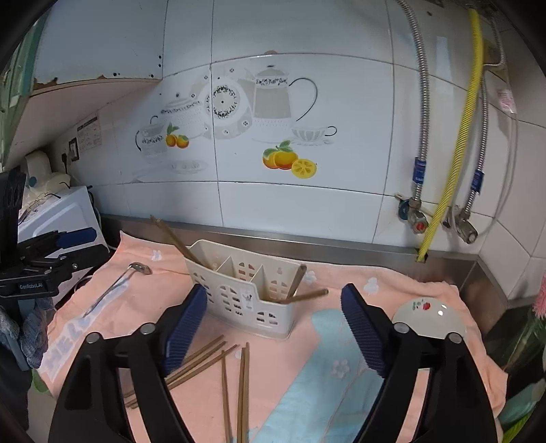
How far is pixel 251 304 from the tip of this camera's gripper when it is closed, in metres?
0.200

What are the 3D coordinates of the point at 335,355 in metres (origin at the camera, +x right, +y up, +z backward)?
(0.111, -0.218, -0.310)

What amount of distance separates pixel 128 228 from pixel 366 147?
65.5 centimetres

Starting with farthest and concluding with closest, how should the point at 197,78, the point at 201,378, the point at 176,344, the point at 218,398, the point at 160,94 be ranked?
the point at 160,94, the point at 197,78, the point at 201,378, the point at 218,398, the point at 176,344

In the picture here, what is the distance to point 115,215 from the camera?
21.83 inches

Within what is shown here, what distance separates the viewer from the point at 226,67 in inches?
11.48

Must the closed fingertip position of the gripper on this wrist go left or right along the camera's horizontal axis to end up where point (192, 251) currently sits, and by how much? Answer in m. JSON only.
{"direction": "left", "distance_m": 0.143}

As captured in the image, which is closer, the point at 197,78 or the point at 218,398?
the point at 218,398

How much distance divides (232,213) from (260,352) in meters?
0.289

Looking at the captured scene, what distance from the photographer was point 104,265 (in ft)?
1.561

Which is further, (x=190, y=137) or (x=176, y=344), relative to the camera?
(x=190, y=137)

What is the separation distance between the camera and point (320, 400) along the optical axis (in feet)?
0.787

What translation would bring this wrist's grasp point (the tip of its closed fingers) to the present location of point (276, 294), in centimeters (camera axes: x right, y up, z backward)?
(0.7, -7.4, -23.1)

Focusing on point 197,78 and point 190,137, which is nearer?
point 197,78

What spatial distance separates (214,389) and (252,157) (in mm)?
412

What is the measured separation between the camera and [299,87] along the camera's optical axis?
29.1 centimetres

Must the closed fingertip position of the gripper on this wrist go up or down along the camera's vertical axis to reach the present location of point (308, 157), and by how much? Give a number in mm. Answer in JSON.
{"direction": "up", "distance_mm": 169}

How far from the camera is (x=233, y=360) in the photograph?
309 mm

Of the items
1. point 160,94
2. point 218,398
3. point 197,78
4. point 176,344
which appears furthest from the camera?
point 160,94

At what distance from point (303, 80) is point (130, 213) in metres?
0.583

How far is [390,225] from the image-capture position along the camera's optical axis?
37.7cm

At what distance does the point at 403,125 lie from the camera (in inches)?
10.90

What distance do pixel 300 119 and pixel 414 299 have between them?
0.424 metres

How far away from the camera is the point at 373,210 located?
0.372 meters

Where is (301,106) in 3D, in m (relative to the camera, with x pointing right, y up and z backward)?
(0.049, 0.213, -0.308)

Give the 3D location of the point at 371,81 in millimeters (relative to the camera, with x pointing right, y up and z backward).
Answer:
(165, 250, -254)

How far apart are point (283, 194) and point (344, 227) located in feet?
0.457
